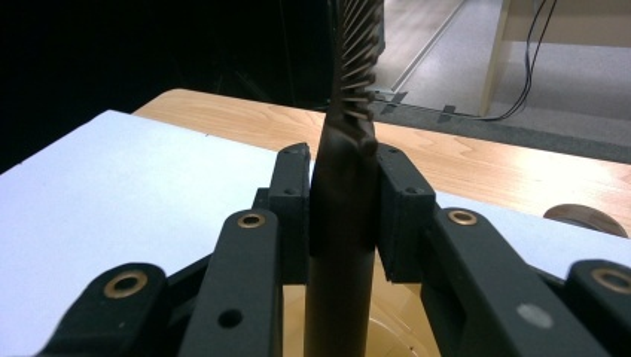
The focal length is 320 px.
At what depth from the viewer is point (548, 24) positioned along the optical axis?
1.053m

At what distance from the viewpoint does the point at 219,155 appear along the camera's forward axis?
33.3 cm

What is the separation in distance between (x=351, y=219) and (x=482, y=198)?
0.218 metres

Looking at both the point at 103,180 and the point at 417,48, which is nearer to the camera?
the point at 103,180

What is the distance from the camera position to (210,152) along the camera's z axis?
0.338 metres

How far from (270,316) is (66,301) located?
0.854 ft

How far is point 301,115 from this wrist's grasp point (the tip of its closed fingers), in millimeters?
297

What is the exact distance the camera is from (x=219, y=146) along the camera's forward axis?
344 mm

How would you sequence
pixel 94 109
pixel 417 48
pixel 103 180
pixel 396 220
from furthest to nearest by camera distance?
pixel 417 48, pixel 94 109, pixel 103 180, pixel 396 220

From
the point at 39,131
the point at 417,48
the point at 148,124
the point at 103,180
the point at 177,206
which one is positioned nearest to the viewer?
the point at 177,206

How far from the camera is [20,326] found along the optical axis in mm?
223

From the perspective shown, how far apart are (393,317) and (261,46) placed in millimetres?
1235

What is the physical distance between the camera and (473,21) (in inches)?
81.35

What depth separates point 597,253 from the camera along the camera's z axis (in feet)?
0.648

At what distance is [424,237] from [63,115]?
109.1cm

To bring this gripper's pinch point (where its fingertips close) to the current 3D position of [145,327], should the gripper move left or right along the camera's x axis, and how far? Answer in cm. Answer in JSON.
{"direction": "left", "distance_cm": 3.7}

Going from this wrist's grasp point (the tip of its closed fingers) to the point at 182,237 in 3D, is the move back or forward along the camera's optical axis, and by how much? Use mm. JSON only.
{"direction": "forward", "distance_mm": 147}

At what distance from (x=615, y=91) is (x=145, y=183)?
181.4 cm

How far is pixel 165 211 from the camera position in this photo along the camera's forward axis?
0.931 ft

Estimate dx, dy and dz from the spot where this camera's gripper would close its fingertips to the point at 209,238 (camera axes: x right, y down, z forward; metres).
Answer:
(-0.092, 0.041, 0.142)

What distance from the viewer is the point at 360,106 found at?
0.292 feet

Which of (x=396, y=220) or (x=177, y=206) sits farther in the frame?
(x=177, y=206)

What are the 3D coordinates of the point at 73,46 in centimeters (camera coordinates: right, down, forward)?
(-65.9, -35.9, 87.7)

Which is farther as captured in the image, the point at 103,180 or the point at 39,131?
the point at 39,131

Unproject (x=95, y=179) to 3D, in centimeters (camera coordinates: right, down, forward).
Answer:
(-22.8, 0.1, 33.4)

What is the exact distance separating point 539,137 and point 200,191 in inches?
53.67

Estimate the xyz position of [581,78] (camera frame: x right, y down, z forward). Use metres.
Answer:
(1.215, -0.458, 1.466)
